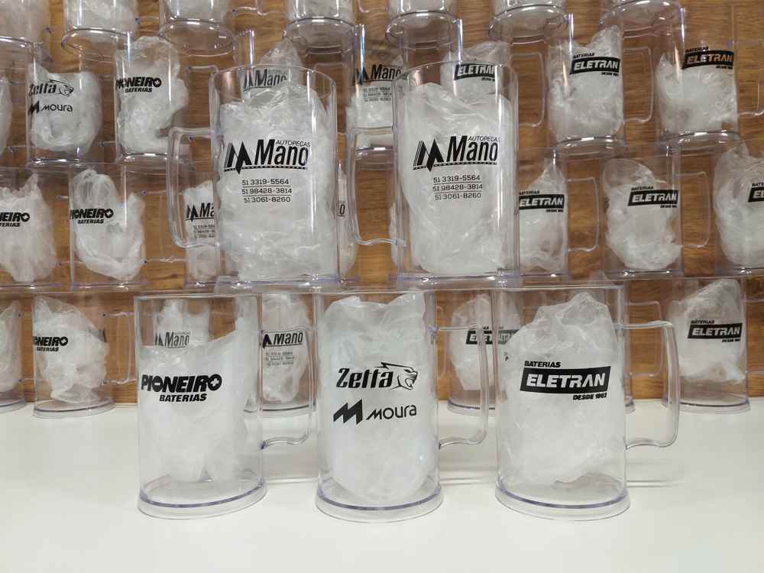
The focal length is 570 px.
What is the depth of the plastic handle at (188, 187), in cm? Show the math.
Endpoints: (189, 128), (192, 247)
Real size ≈ 8.8 cm
Apparent size = √((192 − 189)² + (247 − 128)²) = 119 px
Depth = focal length × real size / apparent size = 570 × 8.8 / 119 = 42.2 cm
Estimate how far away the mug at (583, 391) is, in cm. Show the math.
Endpoints: (586, 284), (586, 519)
Real size ≈ 16.9 cm
Apparent size = 519 − 284 = 235 px
Depth = focal length × real size / apparent size = 570 × 16.9 / 235 = 41.0 cm
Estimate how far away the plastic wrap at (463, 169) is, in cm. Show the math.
Endpoints: (440, 85), (440, 277)
Real size ≈ 13.6 cm
Apparent size = 277 − 85 = 192 px
Depth = focal length × real size / apparent size = 570 × 13.6 / 192 = 40.4 cm
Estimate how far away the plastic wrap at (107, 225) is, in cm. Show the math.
Endpoints: (106, 174), (108, 280)
Real size ≈ 13.1 cm
Apparent size = √((108 − 106)² + (280 − 174)²) = 106 px
Depth = focal length × real size / apparent size = 570 × 13.1 / 106 = 70.4 cm
